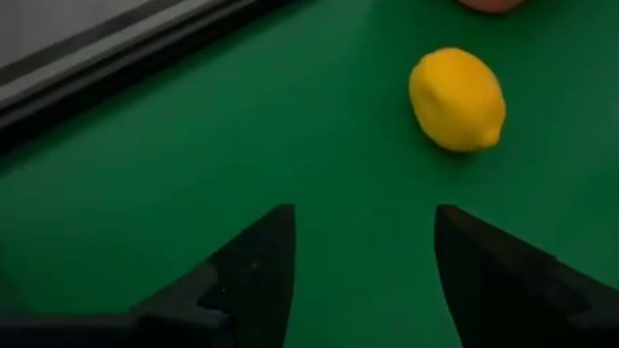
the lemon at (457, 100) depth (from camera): 24.9 cm
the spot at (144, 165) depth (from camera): 26.8 cm
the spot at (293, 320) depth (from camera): 22.7 cm
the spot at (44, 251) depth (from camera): 23.8 cm
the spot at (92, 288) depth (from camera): 23.0 cm
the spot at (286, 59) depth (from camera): 32.0 cm
